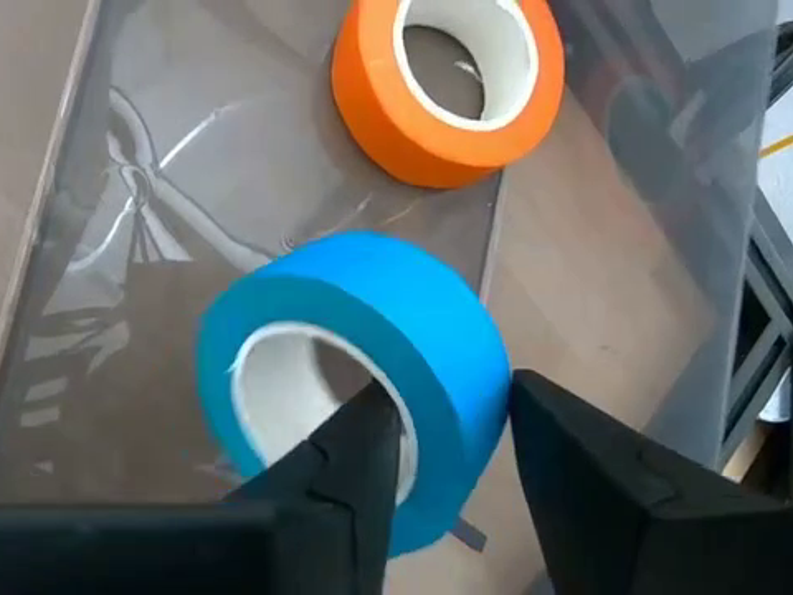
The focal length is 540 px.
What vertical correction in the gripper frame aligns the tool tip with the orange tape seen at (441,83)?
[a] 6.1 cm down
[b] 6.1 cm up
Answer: [b] 6.1 cm up
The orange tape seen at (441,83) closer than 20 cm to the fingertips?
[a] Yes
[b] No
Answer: [a] Yes
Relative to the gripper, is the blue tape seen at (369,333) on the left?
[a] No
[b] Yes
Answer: [b] Yes
